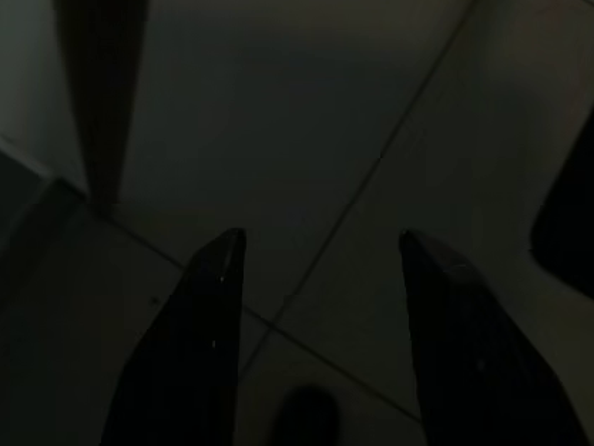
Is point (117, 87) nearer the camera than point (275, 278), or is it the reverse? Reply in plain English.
Point (117, 87) is in front.

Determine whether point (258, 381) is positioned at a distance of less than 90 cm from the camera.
Yes.

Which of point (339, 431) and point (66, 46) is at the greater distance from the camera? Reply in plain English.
Point (339, 431), I'd say.

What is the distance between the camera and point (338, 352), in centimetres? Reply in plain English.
Maybe 65.1 cm.

